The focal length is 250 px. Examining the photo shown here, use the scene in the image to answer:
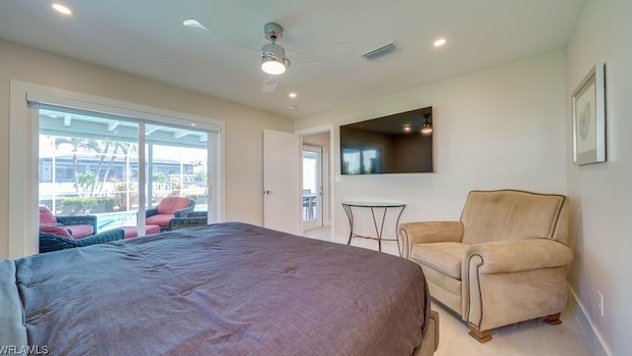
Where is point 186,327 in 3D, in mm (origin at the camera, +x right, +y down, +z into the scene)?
(-386, 445, 736)

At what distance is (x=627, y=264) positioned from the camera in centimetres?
123

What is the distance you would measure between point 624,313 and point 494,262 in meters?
0.55

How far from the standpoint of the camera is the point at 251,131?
4.10 meters

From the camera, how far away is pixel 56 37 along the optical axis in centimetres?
212

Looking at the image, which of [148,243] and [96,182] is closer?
[148,243]

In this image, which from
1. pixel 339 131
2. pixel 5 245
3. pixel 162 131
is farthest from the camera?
pixel 339 131

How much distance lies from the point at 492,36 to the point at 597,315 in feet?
7.16

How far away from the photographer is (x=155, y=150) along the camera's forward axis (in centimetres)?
320

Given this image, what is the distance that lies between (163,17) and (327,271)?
218cm

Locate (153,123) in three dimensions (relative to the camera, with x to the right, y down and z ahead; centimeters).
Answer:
(-205, -68, 310)

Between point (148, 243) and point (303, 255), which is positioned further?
point (148, 243)

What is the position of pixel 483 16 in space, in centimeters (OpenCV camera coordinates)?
(127, -122, 187)

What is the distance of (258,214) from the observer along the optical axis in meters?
4.18

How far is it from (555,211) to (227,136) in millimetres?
3851

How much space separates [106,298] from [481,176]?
3283 mm

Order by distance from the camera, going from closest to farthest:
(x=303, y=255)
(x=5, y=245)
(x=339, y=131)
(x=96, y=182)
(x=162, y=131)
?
(x=303, y=255) → (x=5, y=245) → (x=96, y=182) → (x=162, y=131) → (x=339, y=131)

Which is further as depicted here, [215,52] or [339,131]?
[339,131]

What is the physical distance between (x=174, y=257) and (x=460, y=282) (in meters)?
1.97

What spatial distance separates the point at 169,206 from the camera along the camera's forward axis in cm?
334

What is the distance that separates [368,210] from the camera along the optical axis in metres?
3.90

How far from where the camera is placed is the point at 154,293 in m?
0.95

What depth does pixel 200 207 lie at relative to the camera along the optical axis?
3621mm
